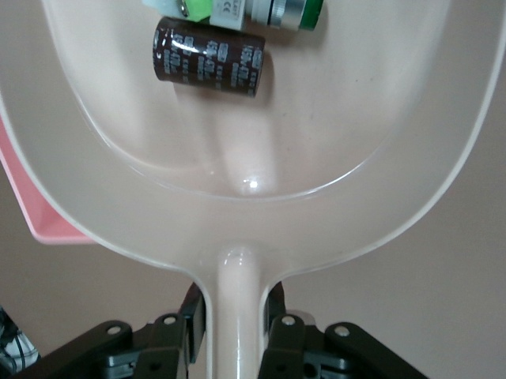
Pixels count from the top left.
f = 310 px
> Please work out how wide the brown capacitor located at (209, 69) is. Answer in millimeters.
It's about 29 millimeters across.
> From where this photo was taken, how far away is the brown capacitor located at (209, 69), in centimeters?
About 15.5 centimeters from the camera.
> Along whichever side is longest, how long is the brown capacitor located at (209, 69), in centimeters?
Maybe 5.5 centimeters.
